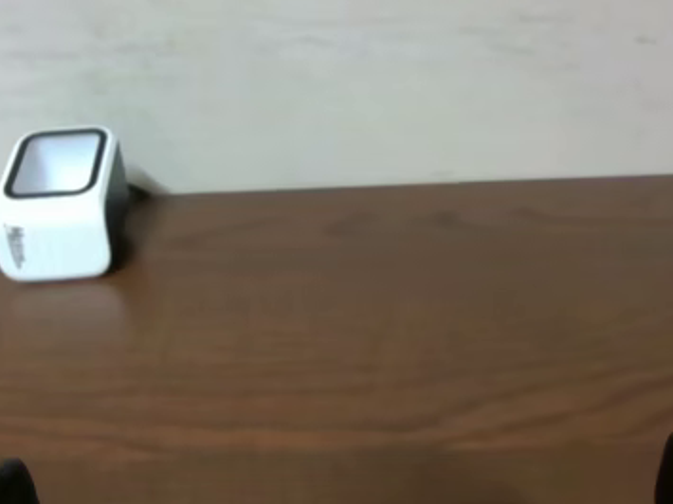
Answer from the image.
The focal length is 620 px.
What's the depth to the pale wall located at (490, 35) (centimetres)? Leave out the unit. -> 54.8
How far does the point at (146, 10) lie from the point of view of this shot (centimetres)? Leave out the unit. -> 53.6
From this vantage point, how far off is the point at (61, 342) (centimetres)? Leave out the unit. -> 40.4
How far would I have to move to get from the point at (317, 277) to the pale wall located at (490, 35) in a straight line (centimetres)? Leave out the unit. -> 27.0
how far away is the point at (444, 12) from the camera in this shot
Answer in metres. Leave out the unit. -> 0.538
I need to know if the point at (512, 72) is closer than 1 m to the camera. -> yes
